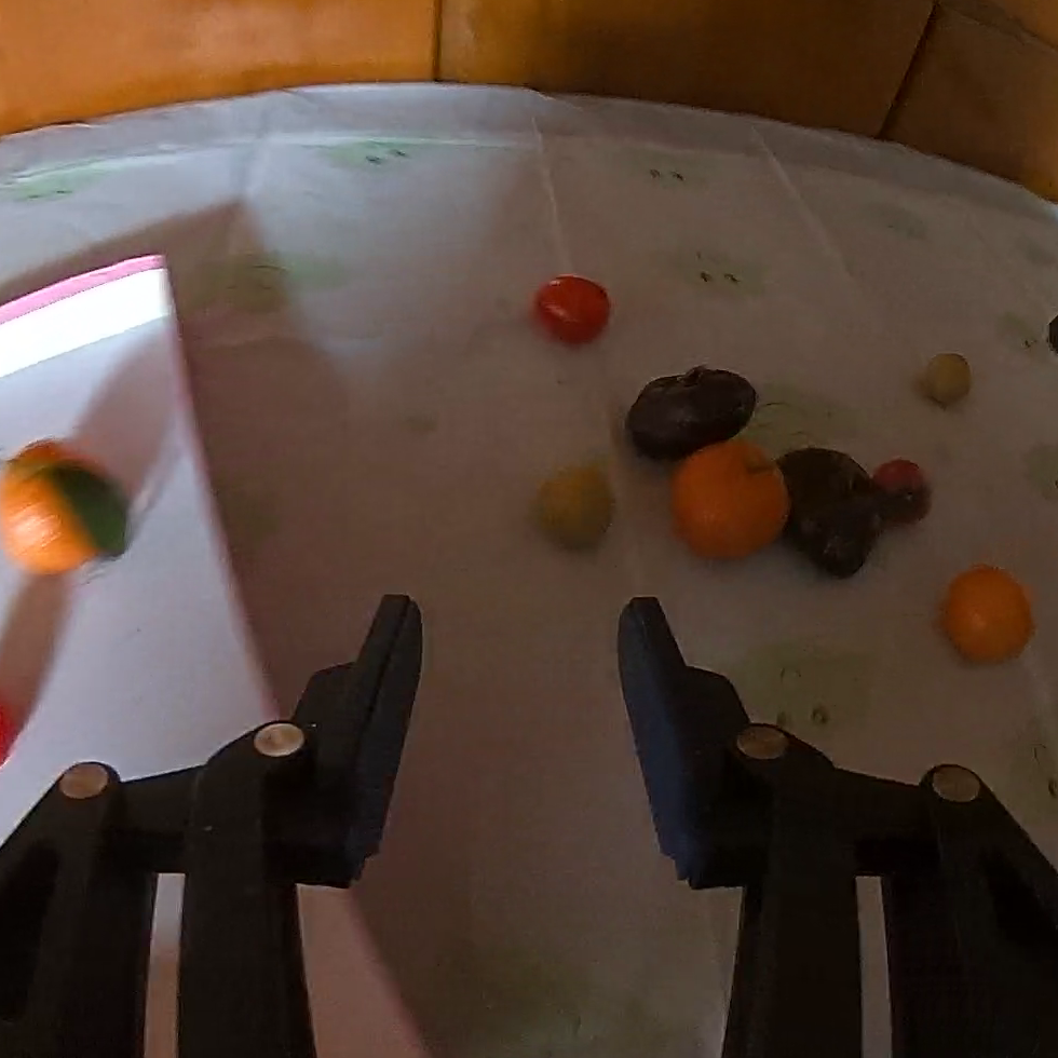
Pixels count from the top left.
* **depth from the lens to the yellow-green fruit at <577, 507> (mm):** 203
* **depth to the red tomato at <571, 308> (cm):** 26
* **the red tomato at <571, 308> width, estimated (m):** 0.03
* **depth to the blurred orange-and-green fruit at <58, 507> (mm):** 157
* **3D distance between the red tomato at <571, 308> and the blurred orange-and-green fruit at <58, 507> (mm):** 196
